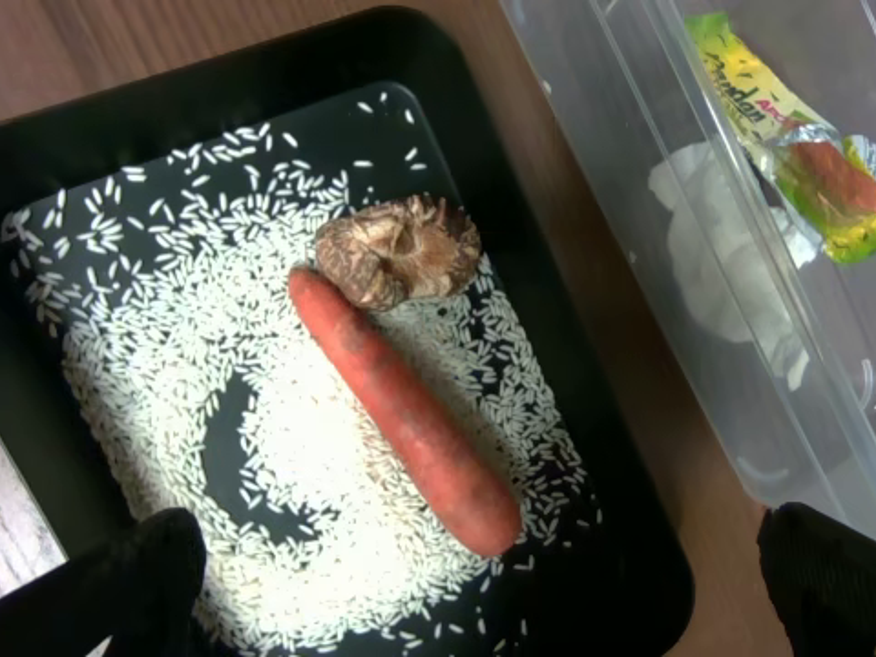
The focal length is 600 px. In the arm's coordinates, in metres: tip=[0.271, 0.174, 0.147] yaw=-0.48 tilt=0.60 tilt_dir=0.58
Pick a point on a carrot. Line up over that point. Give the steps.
Carrot: pixel (466, 491)
Where the gripper would land: (361, 432)
Error right in the image ≈ 0.035 m
Error up in the image ≈ -0.020 m
Image right, in the arm's axes = (cos(yaw), sin(yaw)) = (cos(-0.48), sin(-0.48)) = (0.887, -0.462)
Image up, in the arm's axes = (-sin(yaw), cos(yaw)) = (0.462, 0.887)
Move = error right × image right + error up × image up = 0.035 × (0.887, -0.462) + (-0.020) × (0.462, 0.887) = (0.022, -0.034) m
Goal = tip + move = (0.271, 0.174) + (0.022, -0.034) = (0.293, 0.140) m
Distance to move = √(0.022² + (-0.034)²) = 0.040 m
Lined up already (within 0.02 m)? 0.040 ≥ 0.02, so no
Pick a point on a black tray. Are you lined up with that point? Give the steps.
Black tray: pixel (55, 148)
Where the gripper would land: (361, 432)
Error right in the image ≈ -0.106 m
Error up in the image ≈ 0.097 m
Image right, in the arm's axes = (cos(yaw), sin(yaw)) = (cos(-0.48), sin(-0.48)) = (0.887, -0.462)
Image up, in the arm's axes = (-sin(yaw), cos(yaw)) = (0.462, 0.887)
Move = error right × image right + error up × image up = -0.106 × (0.887, -0.462) + 0.097 × (0.462, 0.887) = (-0.049, 0.135) m
Goal = tip + move = (0.271, 0.174) + (-0.049, 0.135) = (0.222, 0.309) m
Distance to move = √((-0.049)² + 0.135²) = 0.144 m
Lined up (within 0.02 m)? 0.144 ≥ 0.02, so no
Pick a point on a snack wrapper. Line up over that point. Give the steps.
Snack wrapper: pixel (851, 181)
Where the gripper would land: (361, 432)
Error right in the image ≈ 0.175 m
Error up in the image ≈ 0.100 m
Image right, in the arm's axes = (cos(yaw), sin(yaw)) = (cos(-0.48), sin(-0.48)) = (0.887, -0.462)
Image up, in the arm's axes = (-sin(yaw), cos(yaw)) = (0.462, 0.887)
Move = error right × image right + error up × image up = 0.175 × (0.887, -0.462) + 0.100 × (0.462, 0.887) = (0.201, 0.008) m
Goal = tip + move = (0.271, 0.174) + (0.201, 0.008) = (0.472, 0.182) m
Distance to move = √(0.201² + 0.008²) = 0.201 m
Lined up already (within 0.02 m)? 0.201 ≥ 0.02, so no
